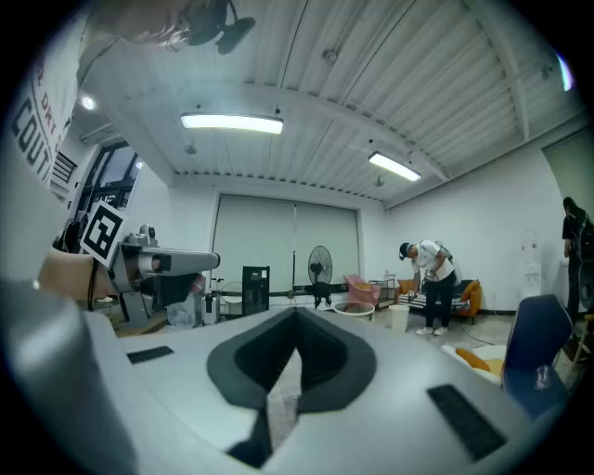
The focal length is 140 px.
(1) Is the surface at [285, 218] nearer to the camera than the surface at [241, 185], or the other way round?
Solution: surface at [241, 185]
(2) What's farther from the viewpoint: the surface at [368, 310] or the surface at [293, 236]?
Solution: surface at [293, 236]
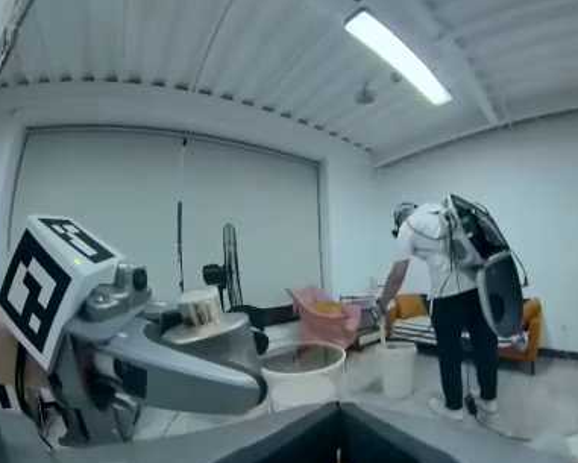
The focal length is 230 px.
(3) Is the surface at [144, 255] nearer to the camera than the surface at [434, 255], or the other way round?
Solution: surface at [434, 255]
(4) What's farther from the viewpoint: the surface at [348, 325] or the surface at [387, 213]?
Solution: surface at [387, 213]
